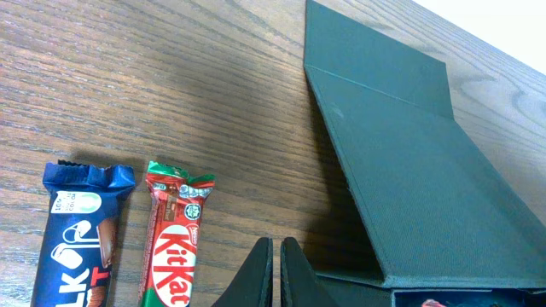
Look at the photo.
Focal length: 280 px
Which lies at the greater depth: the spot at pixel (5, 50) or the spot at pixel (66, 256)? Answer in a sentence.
When the spot at pixel (5, 50) and the spot at pixel (66, 256) are compared by camera distance, the farther is the spot at pixel (5, 50).
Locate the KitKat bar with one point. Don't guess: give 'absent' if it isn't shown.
(175, 247)
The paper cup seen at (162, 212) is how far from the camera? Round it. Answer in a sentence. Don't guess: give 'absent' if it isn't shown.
absent
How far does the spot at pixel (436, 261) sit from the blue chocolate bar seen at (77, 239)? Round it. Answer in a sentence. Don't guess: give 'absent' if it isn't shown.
The Euclidean distance from the blue chocolate bar seen at (77, 239) to the spot at pixel (436, 261) measures 0.18 m.
